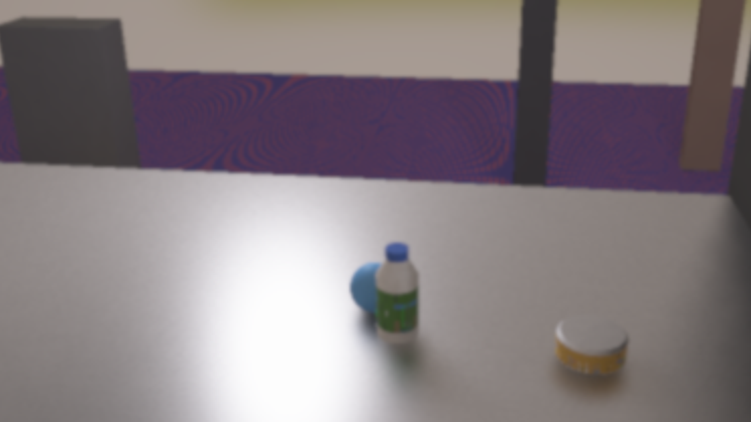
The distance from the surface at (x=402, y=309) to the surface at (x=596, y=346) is 235 millimeters.
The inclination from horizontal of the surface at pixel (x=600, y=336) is 0 degrees.
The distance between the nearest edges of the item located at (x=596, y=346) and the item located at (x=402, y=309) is 173 millimeters.
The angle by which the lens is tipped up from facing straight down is 65 degrees.
